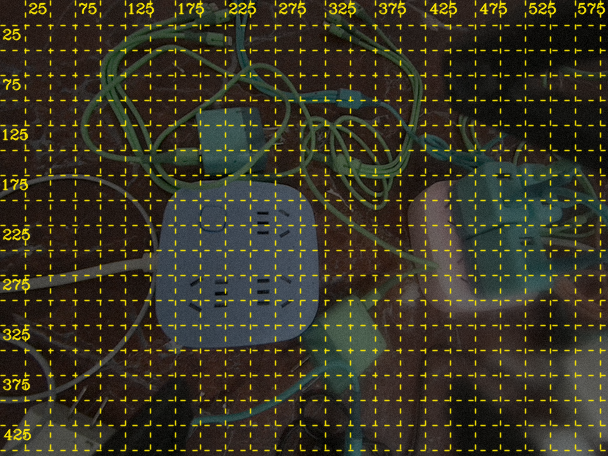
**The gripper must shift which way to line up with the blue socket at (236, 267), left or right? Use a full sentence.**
To center on the blue socket at (236, 267), the arm must translate left.

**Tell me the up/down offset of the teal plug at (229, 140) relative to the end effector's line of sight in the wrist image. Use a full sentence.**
Aligning the fingers with the teal plug at (229, 140), as seen in the wrist camera, takes a vertical move of 3.2 centimetres up.

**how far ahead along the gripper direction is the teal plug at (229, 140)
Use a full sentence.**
To be level with the teal plug at (229, 140), the gripper must still advance 16.2 centimetres.

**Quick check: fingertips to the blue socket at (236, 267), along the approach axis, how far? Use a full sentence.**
For the fingertips to be even with the blue socket at (236, 267), the arm must advance 10.1 centimetres.

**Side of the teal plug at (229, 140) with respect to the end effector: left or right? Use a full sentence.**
With respect to the fingers, the teal plug at (229, 140) is located on the left.

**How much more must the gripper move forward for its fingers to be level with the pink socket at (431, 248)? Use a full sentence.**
Looking down the gripper's axis, the fingertips are behind the pink socket at (431, 248) by 13.9 centimetres.

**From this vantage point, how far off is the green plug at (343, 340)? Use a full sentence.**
The distance between the lens and the green plug at (343, 340) is 20.3 centimetres.

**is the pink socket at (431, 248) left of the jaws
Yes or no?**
No.

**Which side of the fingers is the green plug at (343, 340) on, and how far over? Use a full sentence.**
The TCP must translate sideways to align with the green plug at (343, 340), by 1.7 centimetres to the right.

